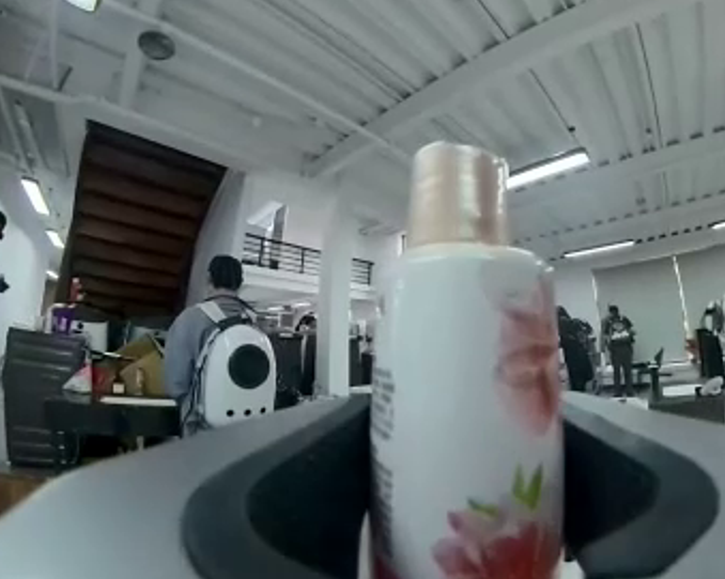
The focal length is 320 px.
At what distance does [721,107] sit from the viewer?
4.166 feet

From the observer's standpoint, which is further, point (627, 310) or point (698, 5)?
point (627, 310)

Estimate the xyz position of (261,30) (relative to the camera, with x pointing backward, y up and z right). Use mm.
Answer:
(-1513, 1398, -653)

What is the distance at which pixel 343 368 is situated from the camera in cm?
283.5

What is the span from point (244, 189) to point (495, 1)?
7.563 ft

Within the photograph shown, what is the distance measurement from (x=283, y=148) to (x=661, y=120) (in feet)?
10.645

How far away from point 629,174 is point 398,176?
2376 millimetres

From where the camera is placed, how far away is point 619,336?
4.075 m

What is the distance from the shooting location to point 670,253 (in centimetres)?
346.1

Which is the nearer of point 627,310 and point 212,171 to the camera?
point 212,171

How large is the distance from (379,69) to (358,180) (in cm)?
145.4

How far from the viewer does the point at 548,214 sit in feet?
12.181

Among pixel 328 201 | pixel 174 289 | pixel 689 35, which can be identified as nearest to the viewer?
pixel 689 35

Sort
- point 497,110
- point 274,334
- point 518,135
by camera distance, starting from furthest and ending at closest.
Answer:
point 274,334 → point 518,135 → point 497,110

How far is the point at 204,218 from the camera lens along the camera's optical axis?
10.595 feet

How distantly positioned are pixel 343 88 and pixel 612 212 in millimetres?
3875

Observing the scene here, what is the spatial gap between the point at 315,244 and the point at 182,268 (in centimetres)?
537.6

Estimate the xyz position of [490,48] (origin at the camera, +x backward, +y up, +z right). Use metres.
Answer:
(-1.441, 1.401, 0.668)

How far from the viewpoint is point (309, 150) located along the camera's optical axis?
2727 mm

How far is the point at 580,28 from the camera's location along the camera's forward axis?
1.028 meters

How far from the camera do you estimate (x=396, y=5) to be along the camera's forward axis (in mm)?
1275

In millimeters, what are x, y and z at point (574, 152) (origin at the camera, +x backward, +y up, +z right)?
(-1901, 1017, 1539)

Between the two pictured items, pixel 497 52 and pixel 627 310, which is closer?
pixel 497 52
